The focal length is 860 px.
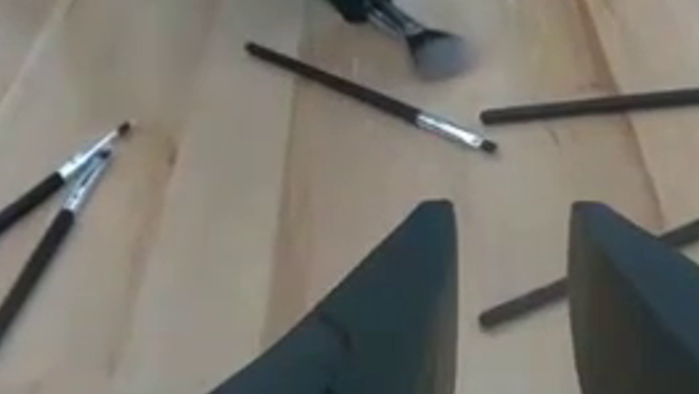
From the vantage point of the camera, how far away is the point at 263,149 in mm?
356

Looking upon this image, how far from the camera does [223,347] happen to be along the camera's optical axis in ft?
0.95

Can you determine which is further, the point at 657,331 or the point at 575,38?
the point at 575,38

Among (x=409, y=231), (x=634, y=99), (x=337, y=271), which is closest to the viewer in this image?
(x=409, y=231)

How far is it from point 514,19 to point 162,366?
0.22 meters

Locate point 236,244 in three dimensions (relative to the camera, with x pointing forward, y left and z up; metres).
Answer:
(0.321, 0.040, -0.016)

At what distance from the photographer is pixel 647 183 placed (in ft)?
1.01

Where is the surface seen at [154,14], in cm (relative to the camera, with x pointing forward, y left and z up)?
(44.7, 9.9, 9.5)

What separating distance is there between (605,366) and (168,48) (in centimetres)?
36.1

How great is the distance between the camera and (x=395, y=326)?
72mm

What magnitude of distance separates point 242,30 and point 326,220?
5.62 inches

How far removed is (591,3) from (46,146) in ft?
0.83

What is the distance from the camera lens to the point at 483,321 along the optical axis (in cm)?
27.7

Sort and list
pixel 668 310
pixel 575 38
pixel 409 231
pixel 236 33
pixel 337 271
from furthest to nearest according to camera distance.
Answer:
pixel 236 33
pixel 575 38
pixel 337 271
pixel 409 231
pixel 668 310

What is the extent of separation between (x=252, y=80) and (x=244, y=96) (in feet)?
0.04

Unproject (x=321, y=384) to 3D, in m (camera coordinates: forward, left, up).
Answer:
(0.064, 0.002, -0.013)

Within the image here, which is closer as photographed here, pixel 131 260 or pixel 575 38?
pixel 131 260

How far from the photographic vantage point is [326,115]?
1.197ft

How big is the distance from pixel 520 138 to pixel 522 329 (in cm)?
9.1

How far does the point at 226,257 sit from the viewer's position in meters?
0.32

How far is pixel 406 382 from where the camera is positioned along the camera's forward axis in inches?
2.53

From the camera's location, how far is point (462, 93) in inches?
14.18

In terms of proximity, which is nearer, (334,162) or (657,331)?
(657,331)
